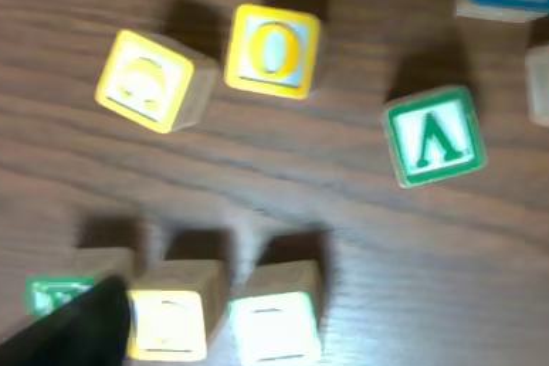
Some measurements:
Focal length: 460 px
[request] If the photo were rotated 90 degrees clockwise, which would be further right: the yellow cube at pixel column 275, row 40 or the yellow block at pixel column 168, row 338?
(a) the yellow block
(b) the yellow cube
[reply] b
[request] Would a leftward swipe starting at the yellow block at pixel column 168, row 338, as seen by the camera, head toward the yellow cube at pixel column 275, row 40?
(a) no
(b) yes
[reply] a
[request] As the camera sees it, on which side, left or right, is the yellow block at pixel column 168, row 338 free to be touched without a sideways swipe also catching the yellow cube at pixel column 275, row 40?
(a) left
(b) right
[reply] a
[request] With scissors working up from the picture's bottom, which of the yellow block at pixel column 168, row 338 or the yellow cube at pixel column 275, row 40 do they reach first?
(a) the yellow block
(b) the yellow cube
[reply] a
